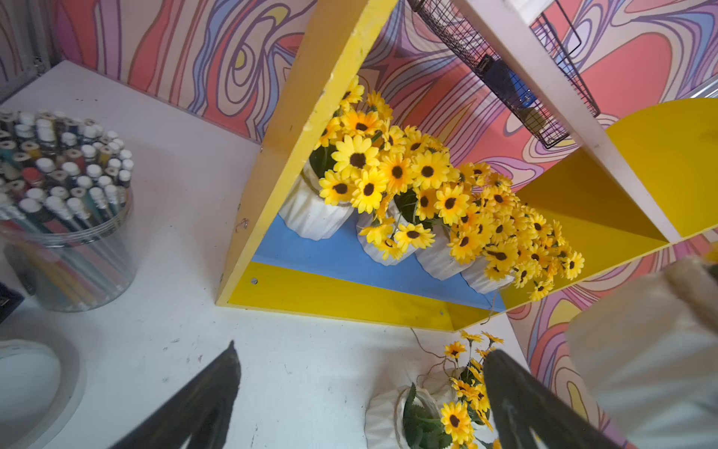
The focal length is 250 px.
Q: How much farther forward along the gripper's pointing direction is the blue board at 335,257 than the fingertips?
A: Roughly 20.9 centimetres ahead of the tips.
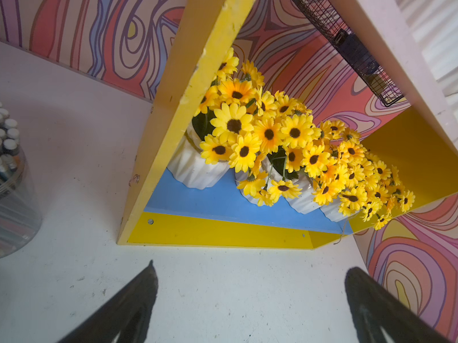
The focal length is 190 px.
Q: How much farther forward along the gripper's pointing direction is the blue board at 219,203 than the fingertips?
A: Roughly 18.2 centimetres ahead of the tips.
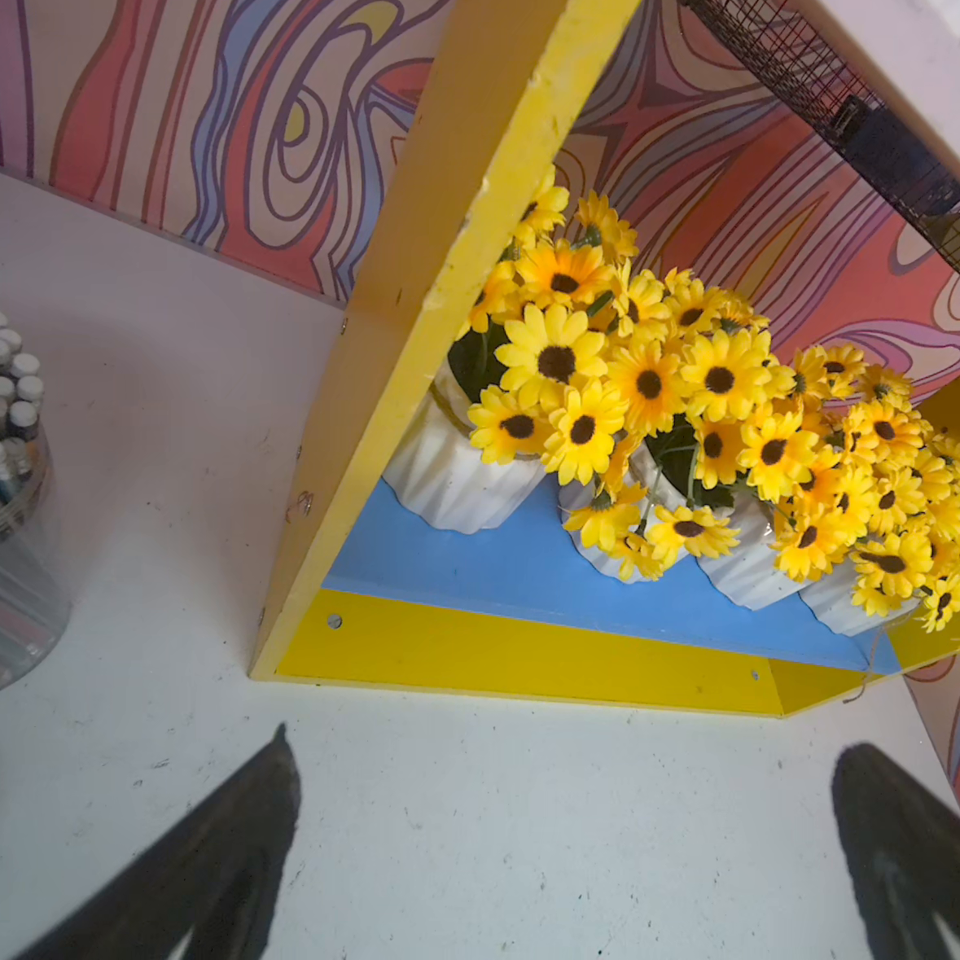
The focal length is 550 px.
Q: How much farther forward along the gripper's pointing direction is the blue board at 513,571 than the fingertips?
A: Roughly 19.2 centimetres ahead of the tips.
